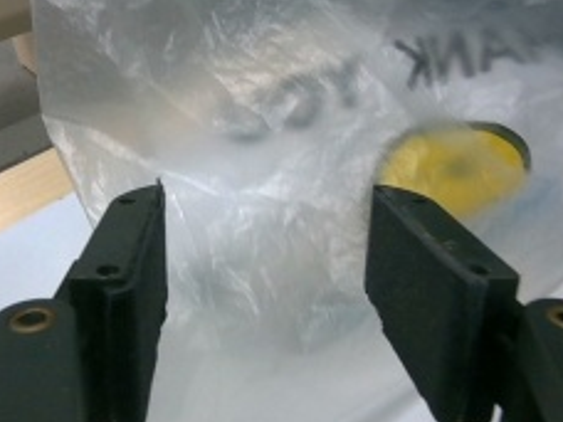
The smiley at column 455, row 166 lies at roughly 11.1 inches from the camera.
Pixel column 258, row 368 lies at roughly 10.4 inches from the camera.
Pixel column 16, row 60 lies at roughly 82.8 inches from the camera.
Pixel column 443, row 368 lies at roughly 3.2 inches from the camera.
Pixel column 33, row 265 lies at roughly 13.0 inches from the camera.
